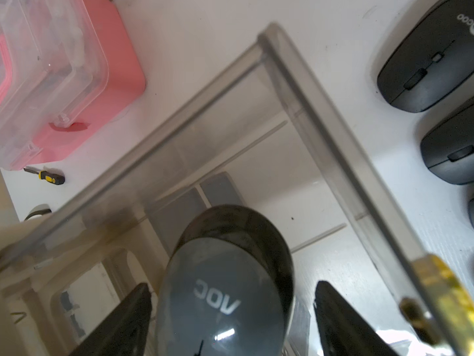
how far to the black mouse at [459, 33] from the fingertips 9.6 inches.
